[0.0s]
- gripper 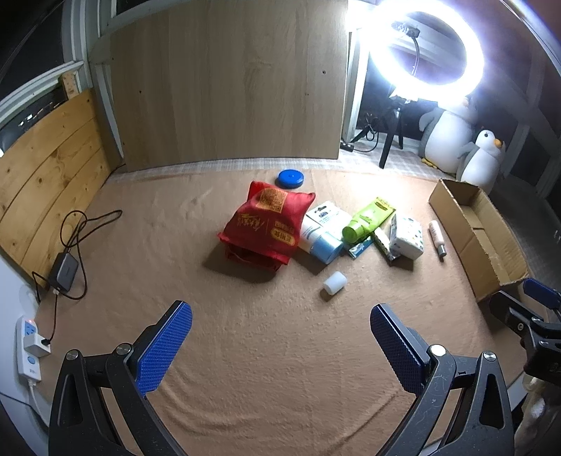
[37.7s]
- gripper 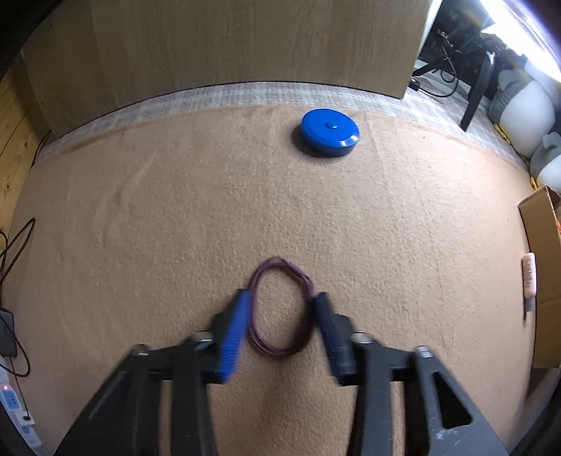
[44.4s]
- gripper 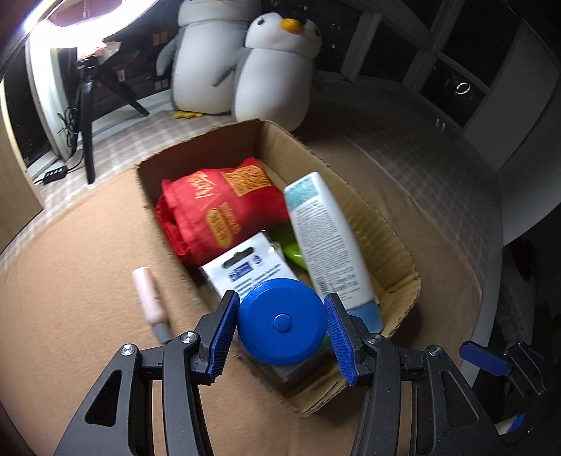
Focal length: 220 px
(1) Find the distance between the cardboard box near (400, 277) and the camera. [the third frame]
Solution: approximately 198 mm
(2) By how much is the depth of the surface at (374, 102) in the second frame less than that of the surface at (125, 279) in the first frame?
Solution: 71 mm
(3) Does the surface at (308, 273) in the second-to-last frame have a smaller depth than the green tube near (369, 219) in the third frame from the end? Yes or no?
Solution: yes
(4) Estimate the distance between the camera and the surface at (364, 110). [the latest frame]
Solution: approximately 495 mm
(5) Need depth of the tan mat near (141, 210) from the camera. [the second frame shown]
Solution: approximately 144 mm
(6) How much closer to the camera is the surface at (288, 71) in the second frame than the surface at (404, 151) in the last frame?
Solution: 234 mm
